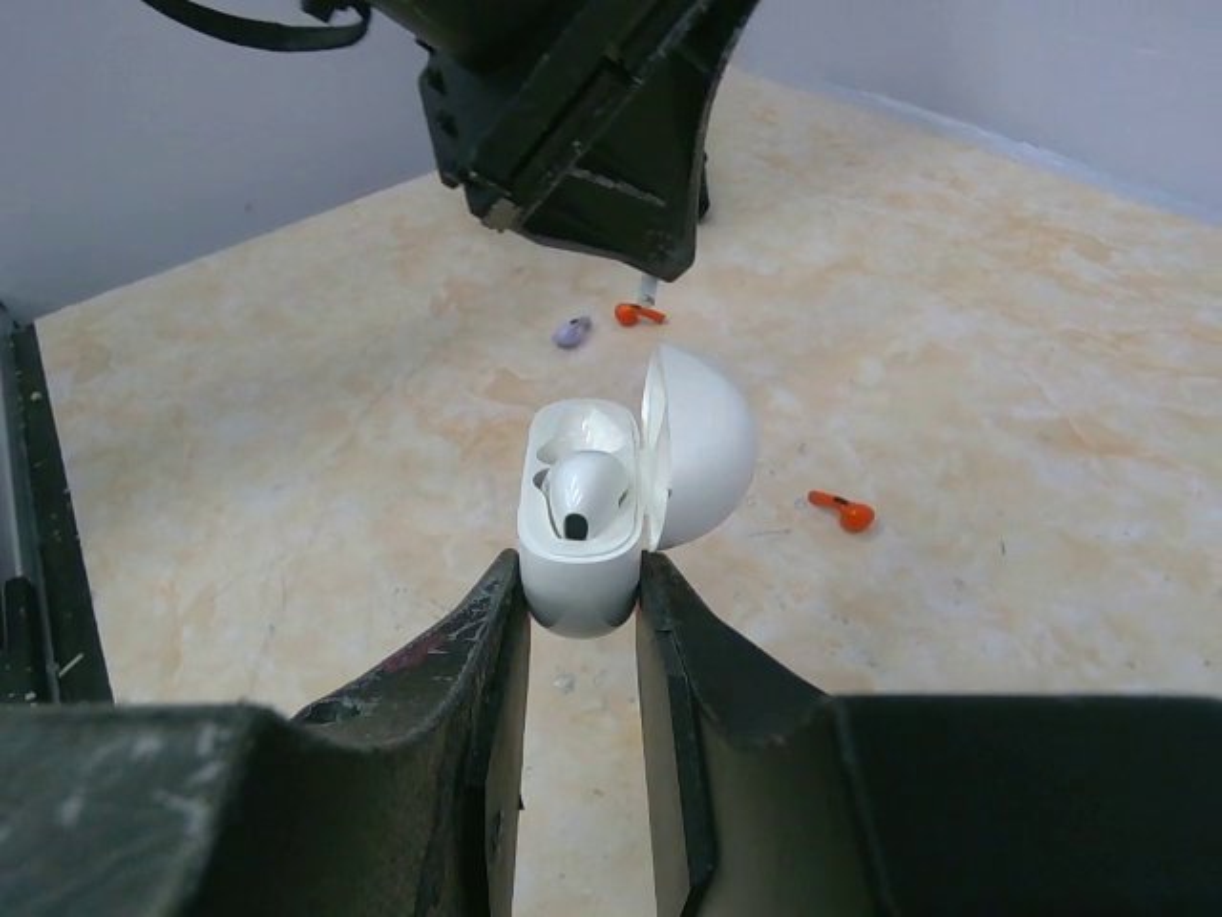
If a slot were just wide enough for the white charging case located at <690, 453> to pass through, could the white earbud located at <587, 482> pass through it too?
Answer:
Yes
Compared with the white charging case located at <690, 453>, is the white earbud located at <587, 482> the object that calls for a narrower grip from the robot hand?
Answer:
Yes
